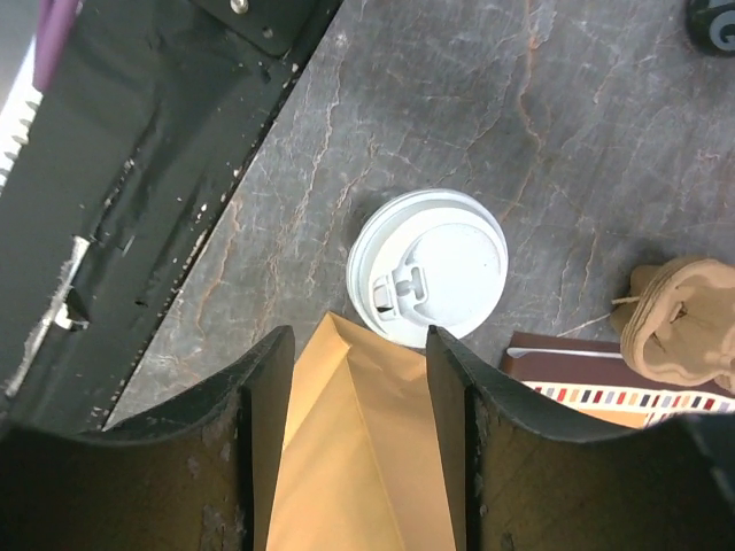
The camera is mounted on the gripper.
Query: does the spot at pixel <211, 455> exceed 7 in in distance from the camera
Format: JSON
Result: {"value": false}
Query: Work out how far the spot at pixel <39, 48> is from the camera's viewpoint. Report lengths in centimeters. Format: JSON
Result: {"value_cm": 24.7}
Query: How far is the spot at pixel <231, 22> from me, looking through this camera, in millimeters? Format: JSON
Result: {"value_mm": 257}
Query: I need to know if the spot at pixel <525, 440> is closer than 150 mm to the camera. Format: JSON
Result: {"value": true}
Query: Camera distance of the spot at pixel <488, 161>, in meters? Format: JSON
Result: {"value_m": 0.328}
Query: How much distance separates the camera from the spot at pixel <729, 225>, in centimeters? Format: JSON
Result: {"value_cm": 39.6}
